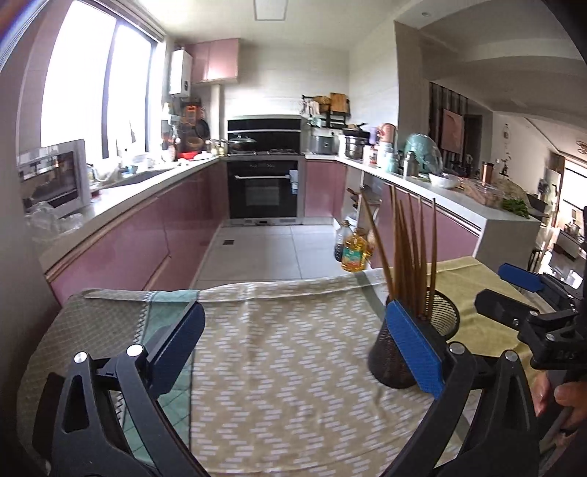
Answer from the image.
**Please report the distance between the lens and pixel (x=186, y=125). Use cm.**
219.1 centimeters or so.

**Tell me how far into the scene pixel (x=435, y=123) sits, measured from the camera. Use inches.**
Estimated at 106.6 inches.

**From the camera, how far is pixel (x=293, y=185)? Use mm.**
The camera is 2356 millimeters from pixel (x=293, y=185).

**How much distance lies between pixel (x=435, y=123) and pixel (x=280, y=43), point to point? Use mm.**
The distance is about 2569 millimeters.

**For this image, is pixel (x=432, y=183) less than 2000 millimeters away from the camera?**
yes

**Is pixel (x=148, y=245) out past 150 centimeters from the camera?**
no

